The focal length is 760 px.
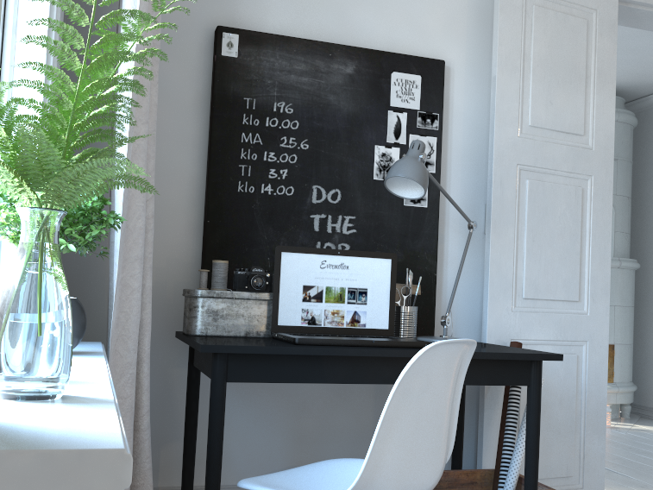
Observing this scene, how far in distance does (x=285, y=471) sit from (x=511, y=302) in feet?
4.62

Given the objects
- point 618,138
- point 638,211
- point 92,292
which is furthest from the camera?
point 638,211

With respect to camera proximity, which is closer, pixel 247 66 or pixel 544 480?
pixel 247 66

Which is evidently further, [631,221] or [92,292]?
[631,221]

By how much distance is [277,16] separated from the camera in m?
3.03

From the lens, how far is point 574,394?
323cm

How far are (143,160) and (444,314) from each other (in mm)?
1570

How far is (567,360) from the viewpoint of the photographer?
127 inches

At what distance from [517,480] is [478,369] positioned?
1.96 ft

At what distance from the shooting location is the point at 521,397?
310cm

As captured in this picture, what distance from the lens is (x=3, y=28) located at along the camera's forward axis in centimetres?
187

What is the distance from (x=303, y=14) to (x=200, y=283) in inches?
46.6

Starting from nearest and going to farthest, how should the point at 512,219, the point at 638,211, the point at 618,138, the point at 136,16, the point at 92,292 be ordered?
the point at 136,16 → the point at 92,292 → the point at 512,219 → the point at 618,138 → the point at 638,211

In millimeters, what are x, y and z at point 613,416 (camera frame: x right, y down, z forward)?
(2395, 1428, 6327)

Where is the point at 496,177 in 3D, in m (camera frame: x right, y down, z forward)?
(0.69, -0.27, 3.09)

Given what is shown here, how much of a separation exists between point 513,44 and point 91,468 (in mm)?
2822

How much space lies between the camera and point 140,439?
6.98 ft

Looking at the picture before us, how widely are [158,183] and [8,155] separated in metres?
1.83

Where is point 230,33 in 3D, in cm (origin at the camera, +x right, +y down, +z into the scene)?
(-36, -80, 291)

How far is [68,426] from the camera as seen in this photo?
2.73 feet

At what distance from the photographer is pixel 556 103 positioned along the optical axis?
3.24 m

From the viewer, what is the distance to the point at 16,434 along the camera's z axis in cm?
78

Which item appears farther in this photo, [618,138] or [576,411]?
[618,138]
